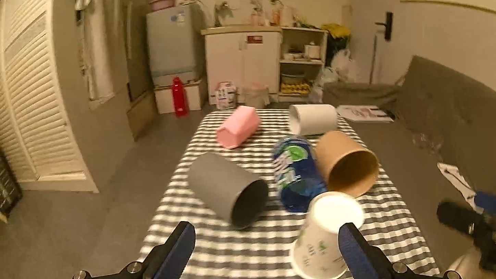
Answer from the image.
Could you tell me the width of the pink cup at column 244, row 121? Roughly is fine.
=> 0.06 m
Using depth, how far is the white cup at column 314, row 254 from the grey cup at column 236, row 194? Roughly is fine.
=> 0.10 m
How long is the grey cup at column 236, row 194 in actual size? Roughly is fine.
=> 0.11 m
How wide is the grey cup at column 236, row 194 where the fingers would close on it? Roughly is fine.
=> 0.06 m
